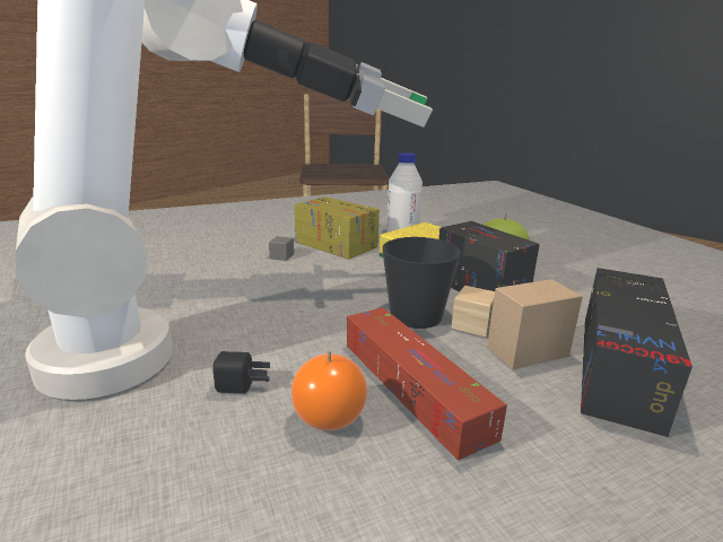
depth at the surface at (379, 280) ... 68.9 cm.
the box near (490, 256) depth ... 59.8 cm.
closer to viewer the plug near (237, 372) vs the block near (281, 247) ... The plug.
depth of the surface at (476, 258) ... 61.9 cm.
